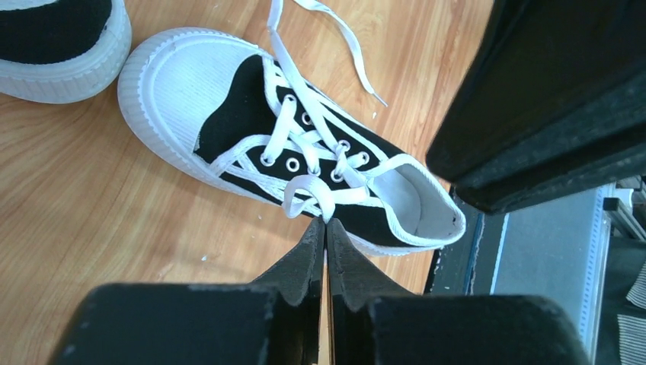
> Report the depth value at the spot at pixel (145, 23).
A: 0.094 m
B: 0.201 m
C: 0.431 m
B
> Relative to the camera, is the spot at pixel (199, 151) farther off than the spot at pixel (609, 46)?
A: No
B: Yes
B
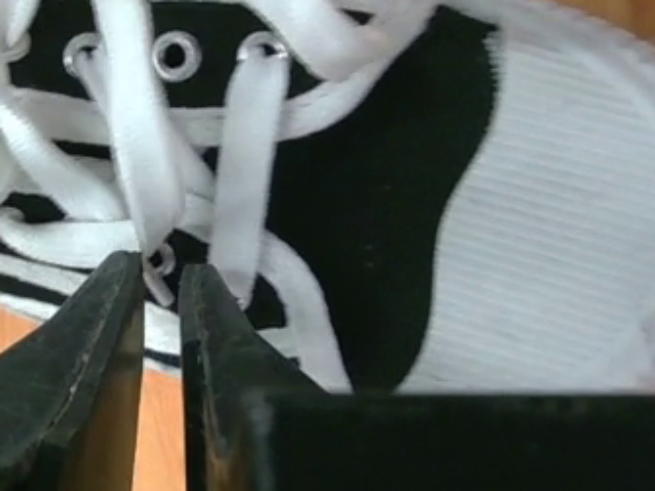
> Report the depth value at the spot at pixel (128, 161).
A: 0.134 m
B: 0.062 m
A
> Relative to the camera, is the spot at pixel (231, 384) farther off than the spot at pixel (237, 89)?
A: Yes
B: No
B
